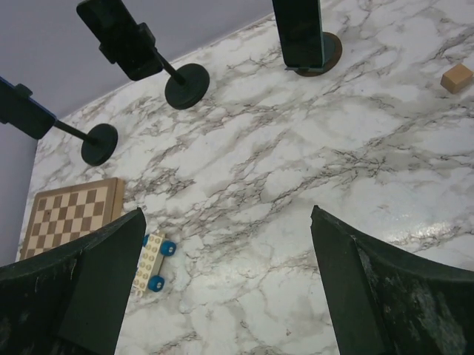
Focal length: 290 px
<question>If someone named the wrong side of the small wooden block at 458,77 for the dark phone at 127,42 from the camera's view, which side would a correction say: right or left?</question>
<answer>left</answer>
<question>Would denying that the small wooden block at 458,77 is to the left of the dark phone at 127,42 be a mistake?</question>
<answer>no</answer>
